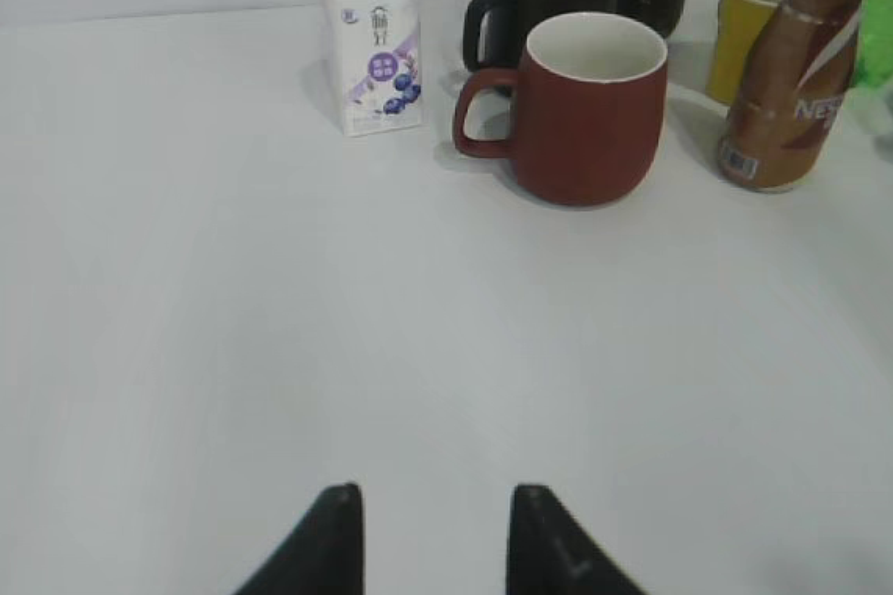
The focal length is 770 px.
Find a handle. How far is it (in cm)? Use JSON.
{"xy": [491, 77], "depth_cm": 44.0}
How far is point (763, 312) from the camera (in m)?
0.40
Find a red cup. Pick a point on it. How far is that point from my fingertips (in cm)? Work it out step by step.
Where the fingertips would meet: pixel (435, 560), depth ≈ 12.0 cm
Red cup: pixel (590, 82), depth ≈ 39.0 cm
Ahead = object depth − fingertip depth = 39.0 − 12.0 = 27.0 cm
Right of the fingertips ≈ 8.4 cm
Down from the fingertips ≈ -16.2 cm
Total distance = √(ahead² + right² + down²) = √(27.0² + 8.4² + (-16.2)²) = 32.6 cm
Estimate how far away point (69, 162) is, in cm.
49.9
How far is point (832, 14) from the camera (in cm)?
39.8
